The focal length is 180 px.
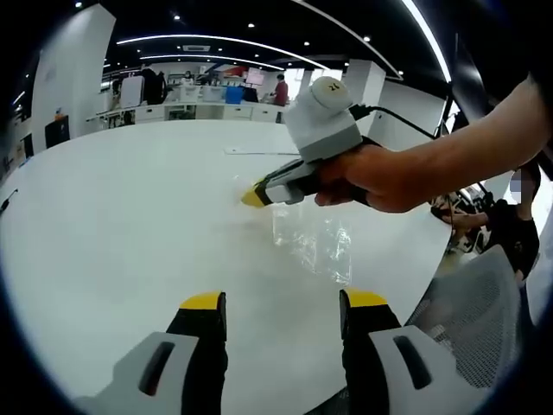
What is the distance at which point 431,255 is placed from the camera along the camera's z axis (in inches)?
12.57

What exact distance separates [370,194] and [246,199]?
0.171 meters

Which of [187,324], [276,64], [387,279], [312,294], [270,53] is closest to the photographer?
[187,324]

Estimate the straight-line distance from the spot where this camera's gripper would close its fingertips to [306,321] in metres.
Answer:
0.098

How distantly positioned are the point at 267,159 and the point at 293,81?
6.314 metres

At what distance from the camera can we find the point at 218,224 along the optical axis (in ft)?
0.907

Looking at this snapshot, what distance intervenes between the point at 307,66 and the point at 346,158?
6.644 metres

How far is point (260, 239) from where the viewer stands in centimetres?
27.0

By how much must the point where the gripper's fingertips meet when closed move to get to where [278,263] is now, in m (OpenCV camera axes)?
(-0.001, 0.023, 0.117)

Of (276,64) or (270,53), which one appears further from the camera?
(276,64)

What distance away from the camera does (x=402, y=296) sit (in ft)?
0.717

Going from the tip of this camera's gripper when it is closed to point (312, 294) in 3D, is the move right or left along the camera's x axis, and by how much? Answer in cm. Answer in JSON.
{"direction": "right", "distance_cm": 4.2}

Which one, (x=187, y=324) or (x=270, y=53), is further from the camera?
(x=270, y=53)

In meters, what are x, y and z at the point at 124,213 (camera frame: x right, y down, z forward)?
(-0.273, 0.009, 0.234)

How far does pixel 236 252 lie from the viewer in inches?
9.49

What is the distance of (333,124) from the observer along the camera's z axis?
0.156 m

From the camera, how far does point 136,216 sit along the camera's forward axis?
0.239 metres

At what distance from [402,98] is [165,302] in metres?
5.322

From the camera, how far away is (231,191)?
1.177 feet

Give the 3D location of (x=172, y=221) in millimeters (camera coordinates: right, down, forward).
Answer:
(-173, 21, 255)

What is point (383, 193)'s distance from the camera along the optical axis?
15.5 cm

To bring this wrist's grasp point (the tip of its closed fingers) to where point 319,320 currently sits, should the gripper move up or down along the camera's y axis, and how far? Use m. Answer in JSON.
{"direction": "down", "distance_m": 0.078}

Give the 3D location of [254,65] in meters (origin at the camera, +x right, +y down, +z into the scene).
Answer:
(-0.893, -4.803, 4.710)

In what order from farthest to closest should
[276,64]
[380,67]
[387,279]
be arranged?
[276,64], [380,67], [387,279]

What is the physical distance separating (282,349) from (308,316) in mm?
52

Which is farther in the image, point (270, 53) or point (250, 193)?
point (270, 53)

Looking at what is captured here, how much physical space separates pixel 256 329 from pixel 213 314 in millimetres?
111
